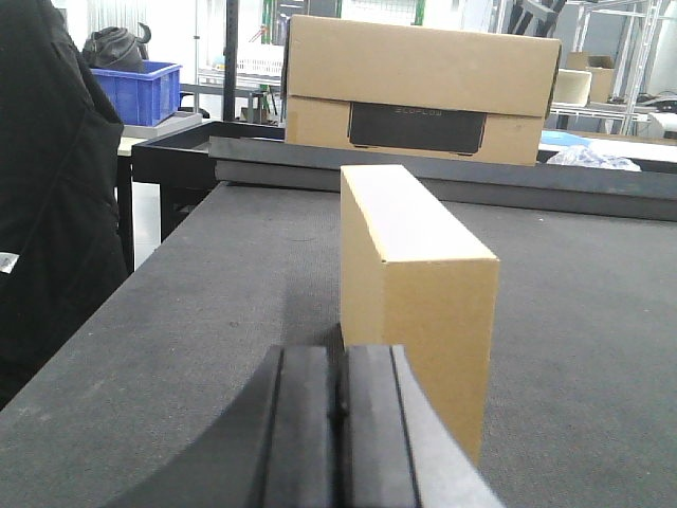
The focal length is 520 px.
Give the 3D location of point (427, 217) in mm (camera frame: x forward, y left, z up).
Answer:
(308, -61, 8)

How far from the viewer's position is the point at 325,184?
96.4cm

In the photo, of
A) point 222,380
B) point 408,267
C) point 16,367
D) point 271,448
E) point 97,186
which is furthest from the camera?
point 97,186

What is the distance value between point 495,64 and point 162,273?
0.679m

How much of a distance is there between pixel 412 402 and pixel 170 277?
51.2cm

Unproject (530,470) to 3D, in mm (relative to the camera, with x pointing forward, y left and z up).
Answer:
(332, -129, -150)

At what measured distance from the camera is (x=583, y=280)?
2.147ft

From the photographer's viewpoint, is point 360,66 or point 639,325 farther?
point 360,66

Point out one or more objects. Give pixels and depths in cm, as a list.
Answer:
- package [417,287]: 24.8 cm

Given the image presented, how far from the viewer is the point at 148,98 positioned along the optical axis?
1.592 metres

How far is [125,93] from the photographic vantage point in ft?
5.167

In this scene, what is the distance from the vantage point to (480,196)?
3.181ft

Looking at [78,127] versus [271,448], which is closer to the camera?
[271,448]

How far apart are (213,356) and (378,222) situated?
8.03 inches

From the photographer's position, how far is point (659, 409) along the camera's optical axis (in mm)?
406

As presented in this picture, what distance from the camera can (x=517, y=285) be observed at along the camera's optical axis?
0.624m

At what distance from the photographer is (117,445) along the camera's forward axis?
12.75 inches

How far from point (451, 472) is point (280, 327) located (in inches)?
16.21
